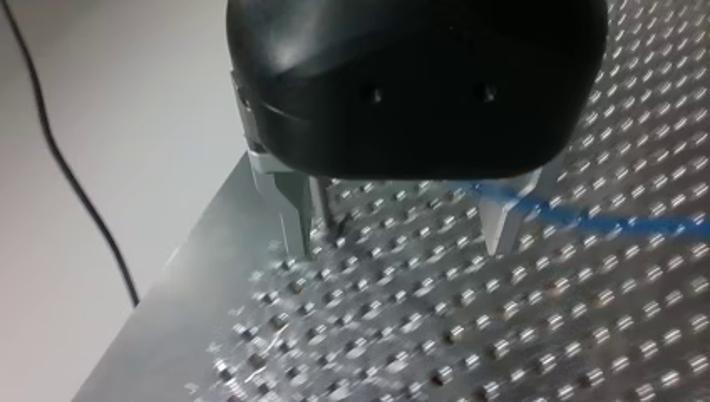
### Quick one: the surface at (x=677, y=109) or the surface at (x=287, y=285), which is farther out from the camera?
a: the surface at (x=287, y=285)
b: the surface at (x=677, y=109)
b

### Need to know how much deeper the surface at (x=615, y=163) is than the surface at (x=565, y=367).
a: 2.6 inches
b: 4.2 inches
a

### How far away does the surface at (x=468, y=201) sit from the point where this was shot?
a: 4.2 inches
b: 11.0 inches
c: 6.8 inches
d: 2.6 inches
b

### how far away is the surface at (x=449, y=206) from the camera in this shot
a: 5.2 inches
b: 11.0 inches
b

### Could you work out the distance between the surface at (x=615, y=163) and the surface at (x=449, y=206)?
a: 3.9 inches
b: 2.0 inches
a

